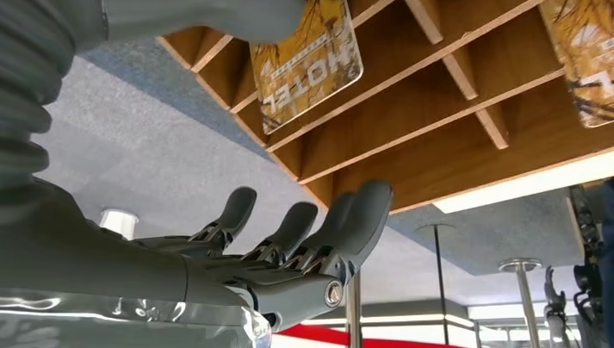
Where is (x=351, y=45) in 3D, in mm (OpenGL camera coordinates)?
(15, 43, -126)

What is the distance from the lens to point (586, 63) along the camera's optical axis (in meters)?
0.11

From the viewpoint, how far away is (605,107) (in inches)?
4.23

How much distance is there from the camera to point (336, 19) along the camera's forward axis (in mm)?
131

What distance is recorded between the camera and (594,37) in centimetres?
11.1

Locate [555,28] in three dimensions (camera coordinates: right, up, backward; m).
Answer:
(0.078, 0.046, -0.117)

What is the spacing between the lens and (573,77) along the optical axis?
11.3cm

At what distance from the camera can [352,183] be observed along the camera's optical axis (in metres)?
0.20

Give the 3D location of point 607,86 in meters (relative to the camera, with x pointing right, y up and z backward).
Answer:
(0.087, 0.025, -0.108)

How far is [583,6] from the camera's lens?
0.11 metres

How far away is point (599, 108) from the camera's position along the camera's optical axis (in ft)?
0.36

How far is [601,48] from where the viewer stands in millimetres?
109
